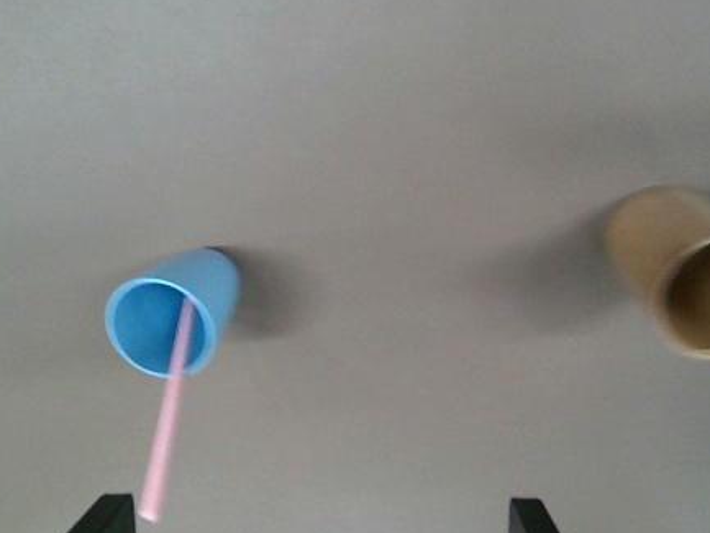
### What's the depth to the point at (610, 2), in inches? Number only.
17.1

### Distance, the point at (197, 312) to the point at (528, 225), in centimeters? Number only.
27.2

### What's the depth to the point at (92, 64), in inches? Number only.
19.7

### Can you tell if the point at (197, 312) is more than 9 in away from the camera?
yep

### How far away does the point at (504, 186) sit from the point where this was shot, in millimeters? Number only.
491

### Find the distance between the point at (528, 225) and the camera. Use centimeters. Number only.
49.8

